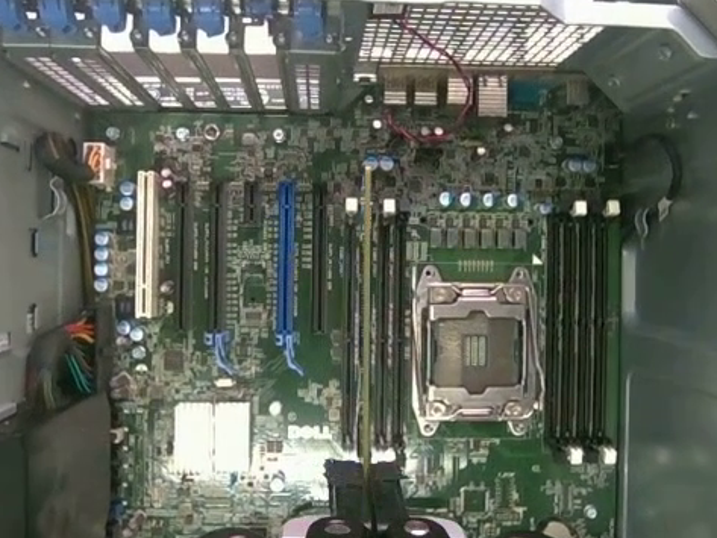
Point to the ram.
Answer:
[367, 314]

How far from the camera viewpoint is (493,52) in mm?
310

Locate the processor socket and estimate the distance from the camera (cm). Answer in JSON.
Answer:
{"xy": [473, 350], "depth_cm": 36.8}

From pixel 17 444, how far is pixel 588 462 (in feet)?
1.007

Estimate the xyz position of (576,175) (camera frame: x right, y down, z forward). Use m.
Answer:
(0.135, -0.059, 0.374)

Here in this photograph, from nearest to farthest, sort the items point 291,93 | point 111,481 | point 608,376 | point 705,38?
point 705,38, point 291,93, point 111,481, point 608,376

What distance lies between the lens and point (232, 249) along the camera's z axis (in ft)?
1.178

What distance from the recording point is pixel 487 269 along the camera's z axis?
37.0cm

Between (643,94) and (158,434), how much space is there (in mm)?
328

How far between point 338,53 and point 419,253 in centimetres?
14.5

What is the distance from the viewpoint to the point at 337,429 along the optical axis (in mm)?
365

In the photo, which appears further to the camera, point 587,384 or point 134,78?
point 587,384

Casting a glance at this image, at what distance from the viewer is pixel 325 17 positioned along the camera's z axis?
0.249 meters

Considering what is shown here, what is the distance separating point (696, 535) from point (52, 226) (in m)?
0.369

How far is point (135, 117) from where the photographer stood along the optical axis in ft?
1.163

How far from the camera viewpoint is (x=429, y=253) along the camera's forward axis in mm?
367

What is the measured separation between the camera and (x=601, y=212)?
0.365 metres

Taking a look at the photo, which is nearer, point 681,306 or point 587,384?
point 681,306

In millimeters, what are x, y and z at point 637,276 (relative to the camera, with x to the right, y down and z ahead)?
(168, 4, 365)
